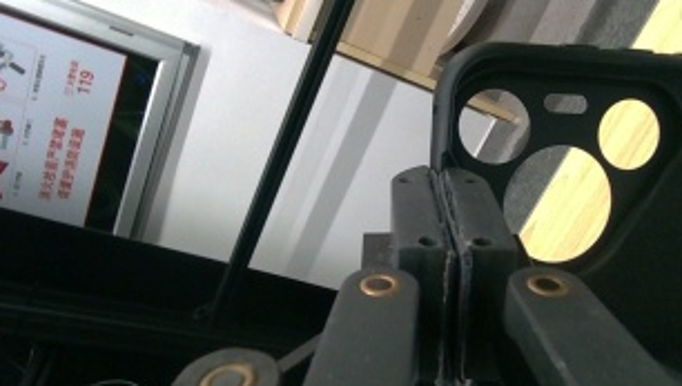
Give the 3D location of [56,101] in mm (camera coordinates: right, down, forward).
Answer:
(-656, -213, 1178)

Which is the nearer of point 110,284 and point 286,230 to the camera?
point 110,284

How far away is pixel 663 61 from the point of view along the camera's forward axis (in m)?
0.092

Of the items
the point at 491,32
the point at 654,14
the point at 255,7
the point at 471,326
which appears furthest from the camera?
the point at 491,32

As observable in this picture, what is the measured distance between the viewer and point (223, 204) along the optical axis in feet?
4.542

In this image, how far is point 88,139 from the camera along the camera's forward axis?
1232 millimetres

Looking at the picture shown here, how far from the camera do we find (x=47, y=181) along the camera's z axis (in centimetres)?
126.2

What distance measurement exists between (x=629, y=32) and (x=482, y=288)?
1.345m

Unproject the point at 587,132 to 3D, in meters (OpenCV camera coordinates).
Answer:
(0.056, -0.014, 0.105)

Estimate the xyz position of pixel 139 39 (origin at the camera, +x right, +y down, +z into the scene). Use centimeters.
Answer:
(-46.0, -35.4, 114.6)

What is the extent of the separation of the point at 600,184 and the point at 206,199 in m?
1.168

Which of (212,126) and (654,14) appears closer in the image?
(654,14)

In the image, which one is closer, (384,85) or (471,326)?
(471,326)

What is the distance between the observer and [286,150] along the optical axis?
1027mm

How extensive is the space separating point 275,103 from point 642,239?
120.8 centimetres

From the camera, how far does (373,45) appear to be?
1.289m

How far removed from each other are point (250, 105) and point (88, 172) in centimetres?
43.7

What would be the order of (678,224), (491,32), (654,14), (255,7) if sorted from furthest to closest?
(491,32) → (255,7) → (654,14) → (678,224)

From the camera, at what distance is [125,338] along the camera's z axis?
1130 millimetres

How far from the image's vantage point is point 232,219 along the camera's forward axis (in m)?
1.413

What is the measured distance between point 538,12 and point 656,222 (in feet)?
5.296

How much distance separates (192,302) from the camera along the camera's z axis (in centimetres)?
120.6

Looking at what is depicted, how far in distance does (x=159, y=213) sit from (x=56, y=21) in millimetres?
520
